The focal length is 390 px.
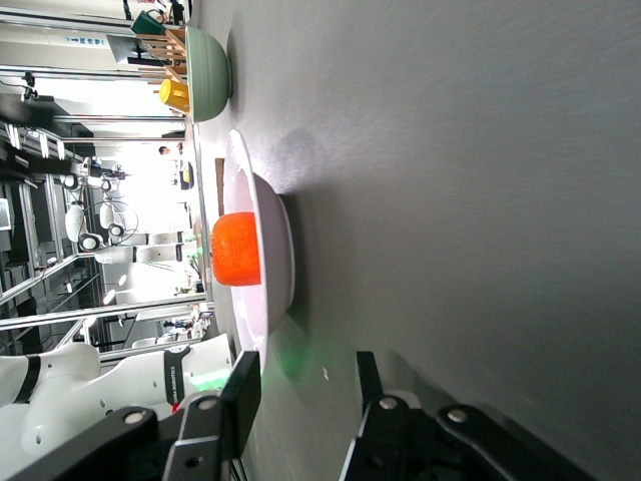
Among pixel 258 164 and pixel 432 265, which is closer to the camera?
pixel 432 265

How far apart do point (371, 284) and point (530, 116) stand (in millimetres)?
108

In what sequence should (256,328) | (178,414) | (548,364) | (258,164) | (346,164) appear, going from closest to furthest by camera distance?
(548,364), (178,414), (346,164), (256,328), (258,164)

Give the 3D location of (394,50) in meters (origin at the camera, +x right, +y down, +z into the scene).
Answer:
(0.027, -0.074, 0.149)

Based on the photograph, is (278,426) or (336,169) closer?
(336,169)

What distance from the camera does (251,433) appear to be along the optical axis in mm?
654

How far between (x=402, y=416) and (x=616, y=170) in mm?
81

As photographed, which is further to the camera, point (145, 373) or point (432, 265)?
point (145, 373)

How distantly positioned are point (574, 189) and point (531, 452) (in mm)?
64

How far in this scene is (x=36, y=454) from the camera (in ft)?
2.16

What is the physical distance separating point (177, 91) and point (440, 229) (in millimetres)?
1011

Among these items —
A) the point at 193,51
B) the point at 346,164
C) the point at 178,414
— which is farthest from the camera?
the point at 193,51

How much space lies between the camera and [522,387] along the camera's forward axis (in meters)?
0.10

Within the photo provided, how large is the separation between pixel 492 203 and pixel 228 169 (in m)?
0.32

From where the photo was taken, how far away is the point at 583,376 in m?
0.09

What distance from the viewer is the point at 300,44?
252 mm

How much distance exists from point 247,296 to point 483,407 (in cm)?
30.5

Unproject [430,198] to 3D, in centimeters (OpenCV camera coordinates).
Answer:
(3.7, -1.5, 13.5)

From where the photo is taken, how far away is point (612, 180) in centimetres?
7.7

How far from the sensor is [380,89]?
161 mm

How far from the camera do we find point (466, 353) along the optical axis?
12.3 cm

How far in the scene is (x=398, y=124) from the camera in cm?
15.0

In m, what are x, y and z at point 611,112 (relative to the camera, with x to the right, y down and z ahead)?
(0.057, -0.026, 0.076)
